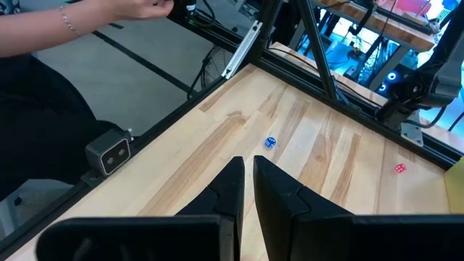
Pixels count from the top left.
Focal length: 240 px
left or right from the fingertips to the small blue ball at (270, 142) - Right.
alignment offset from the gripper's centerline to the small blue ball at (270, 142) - Right by 60 mm, then down by 120 mm.
